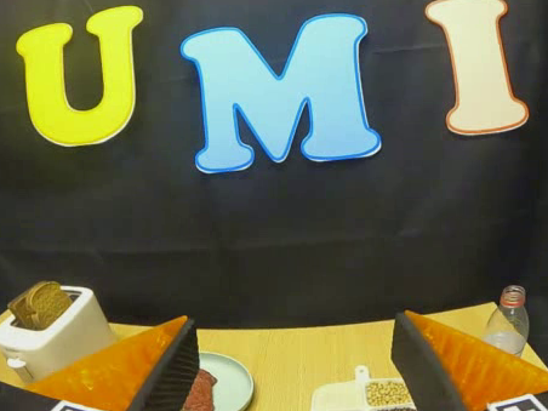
### Tell me the distance from the viewpoint to the spot at pixel [127, 55]. Give it in centimetres. A rough figure will do. Say it as you would aloud.
sixty-five centimetres

### Tell me the distance from the viewpoint to the spot at pixel [429, 301]. Give it in centimetres. A rough figure will do. Say it as you would aloud.
seventy-two centimetres

### Tell me the distance from the viewpoint to the spot at pixel [141, 189]. Give it in centimetres. A rough figure will do. Say it as you would aloud.
seventy-two centimetres

### Tell me the distance from the viewpoint to the spot at pixel [215, 283]. Give it in centimetres. A rough figure will do. Say it as you would aloud.
seventy-six centimetres

### Tell me the distance from the viewpoint to the spot at pixel [171, 262]. Give it in centimetres. A rough figure will do. Say it as you would aloud.
seventy-five centimetres

